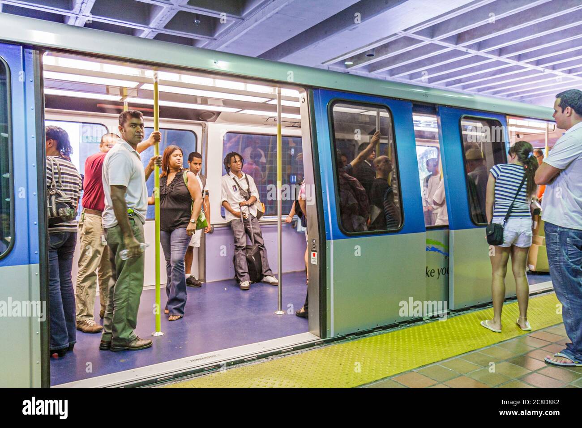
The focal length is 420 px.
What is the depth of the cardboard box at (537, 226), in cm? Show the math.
Opposite edges: (537, 215), (538, 235)
Real size ≈ 35.5 cm
Size in pixels = √((538 - 537)² + (235 - 215)²) = 20 px
Distance from the camera = focal length × real size / size in pixels = 420 × 35.5 / 20 = 745.5 cm
